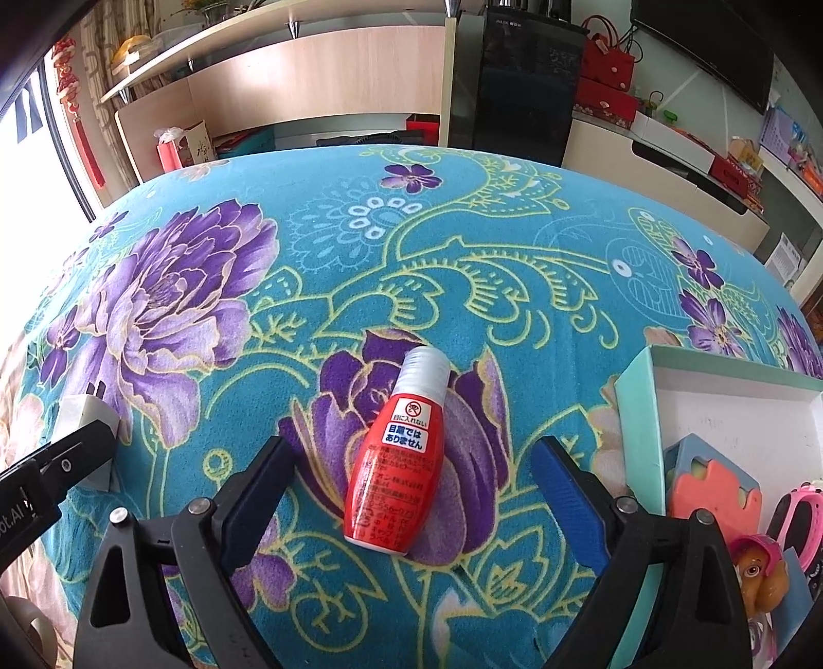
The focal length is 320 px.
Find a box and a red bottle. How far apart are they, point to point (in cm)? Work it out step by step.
Box: pixel (638, 412), depth ≈ 9.8 cm
Red bottle: pixel (394, 463), depth ≈ 9.3 cm
Gap in the image plane ≈ 9.5 cm
Depth gap = 9.8 - 9.3 = 0.5 cm
Distance = √(gap in the image plane² + depth gap²) = √(9.5² + 0.5²) = 9.5 cm
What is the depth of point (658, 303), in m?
0.150
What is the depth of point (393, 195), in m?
0.192
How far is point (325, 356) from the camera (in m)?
0.131
